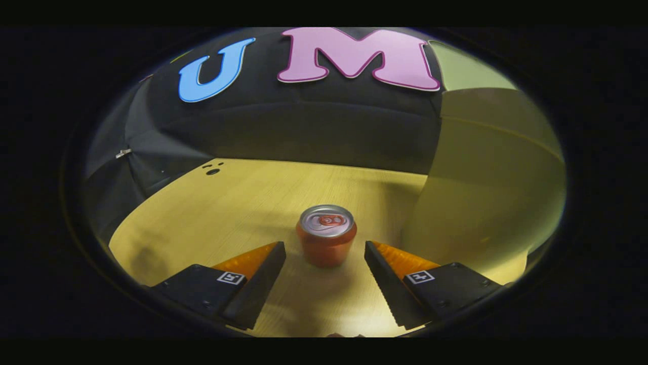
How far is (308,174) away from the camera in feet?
1.426

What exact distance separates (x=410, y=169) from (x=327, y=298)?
0.492 metres

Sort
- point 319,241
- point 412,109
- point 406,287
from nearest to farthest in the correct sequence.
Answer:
point 406,287, point 319,241, point 412,109

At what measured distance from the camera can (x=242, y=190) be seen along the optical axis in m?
0.352

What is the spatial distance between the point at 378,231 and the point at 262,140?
0.460 meters

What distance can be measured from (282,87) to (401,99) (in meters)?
0.298

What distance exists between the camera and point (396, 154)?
417 millimetres

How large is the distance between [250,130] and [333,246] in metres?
0.482

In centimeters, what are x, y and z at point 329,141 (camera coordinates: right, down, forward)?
(1.4, -17.2, 41.7)

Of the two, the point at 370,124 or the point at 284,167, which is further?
the point at 284,167

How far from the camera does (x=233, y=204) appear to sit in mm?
304

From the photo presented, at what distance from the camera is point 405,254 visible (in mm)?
106

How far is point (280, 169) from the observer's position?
1.524ft

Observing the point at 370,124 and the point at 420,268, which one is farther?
the point at 370,124

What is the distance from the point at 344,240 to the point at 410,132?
37.1 centimetres

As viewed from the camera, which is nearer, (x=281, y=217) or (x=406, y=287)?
(x=406, y=287)

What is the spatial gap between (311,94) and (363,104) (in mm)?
131

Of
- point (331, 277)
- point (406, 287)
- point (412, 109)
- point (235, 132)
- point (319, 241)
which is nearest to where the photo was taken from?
point (406, 287)

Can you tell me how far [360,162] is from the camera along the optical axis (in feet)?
1.554

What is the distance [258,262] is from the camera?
3.89 inches

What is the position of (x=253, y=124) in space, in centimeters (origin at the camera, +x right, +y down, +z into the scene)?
(-22.8, -25.4, 40.1)

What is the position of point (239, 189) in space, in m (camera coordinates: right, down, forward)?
(-0.222, -0.016, 0.357)

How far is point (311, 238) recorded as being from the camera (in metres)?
0.140
